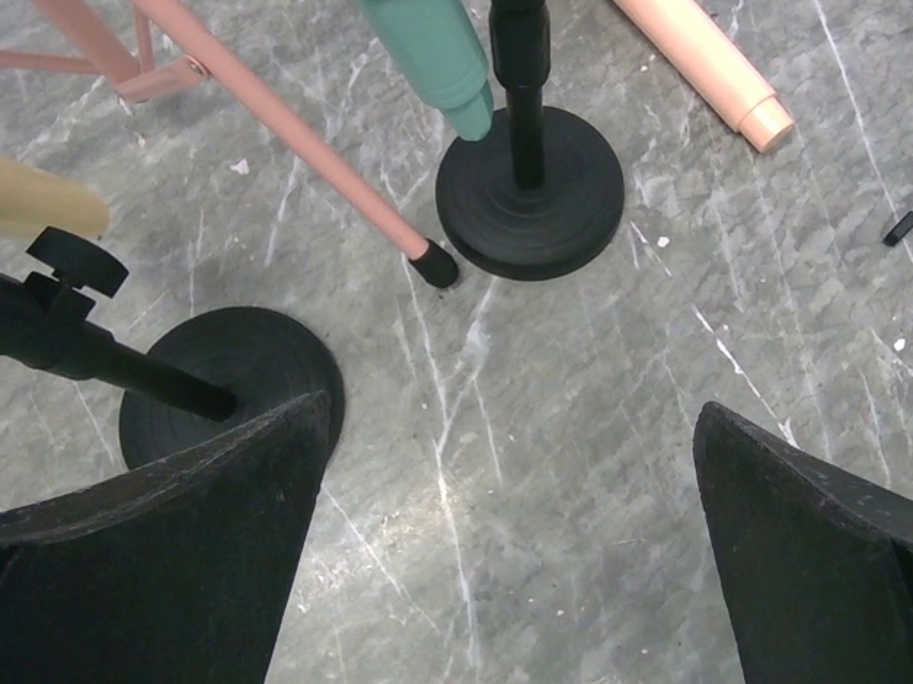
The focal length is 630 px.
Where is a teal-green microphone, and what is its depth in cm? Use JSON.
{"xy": [415, 13], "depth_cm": 20.6}
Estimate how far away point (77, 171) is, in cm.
38.3
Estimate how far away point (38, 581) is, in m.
0.06
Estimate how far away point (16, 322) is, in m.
0.19
